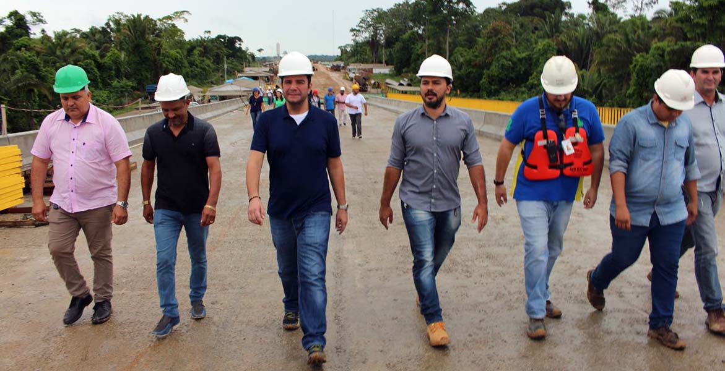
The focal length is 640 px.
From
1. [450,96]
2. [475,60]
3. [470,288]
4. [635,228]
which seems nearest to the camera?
[635,228]

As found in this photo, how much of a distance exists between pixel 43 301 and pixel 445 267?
3.61 m

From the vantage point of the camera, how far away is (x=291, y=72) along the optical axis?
4.27 meters

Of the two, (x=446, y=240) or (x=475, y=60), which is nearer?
(x=446, y=240)

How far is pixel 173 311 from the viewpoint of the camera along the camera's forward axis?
4.70 metres

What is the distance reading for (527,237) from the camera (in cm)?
461

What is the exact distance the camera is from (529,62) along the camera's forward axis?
2522 inches

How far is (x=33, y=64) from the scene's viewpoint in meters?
42.2

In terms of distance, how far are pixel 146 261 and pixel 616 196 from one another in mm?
4556

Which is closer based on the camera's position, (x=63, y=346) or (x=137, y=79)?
(x=63, y=346)

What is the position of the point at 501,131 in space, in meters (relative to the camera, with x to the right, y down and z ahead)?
(4.10, -1.59, 18.95)

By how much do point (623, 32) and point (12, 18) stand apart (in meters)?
53.2

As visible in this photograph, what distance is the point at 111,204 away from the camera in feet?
16.6

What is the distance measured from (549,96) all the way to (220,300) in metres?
3.10

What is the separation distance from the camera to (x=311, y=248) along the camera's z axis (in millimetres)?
4289

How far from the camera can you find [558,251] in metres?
4.82

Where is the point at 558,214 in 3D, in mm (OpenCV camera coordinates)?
(1410, 207, 4629)

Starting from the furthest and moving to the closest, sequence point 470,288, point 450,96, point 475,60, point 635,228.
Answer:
point 475,60
point 450,96
point 470,288
point 635,228

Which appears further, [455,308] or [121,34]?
[121,34]

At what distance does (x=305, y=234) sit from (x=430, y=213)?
931 millimetres

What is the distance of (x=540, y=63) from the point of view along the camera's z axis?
58875 mm

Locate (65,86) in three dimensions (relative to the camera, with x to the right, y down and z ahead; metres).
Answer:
(-2.20, -0.73, 4.77)

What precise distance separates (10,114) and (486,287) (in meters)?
35.6
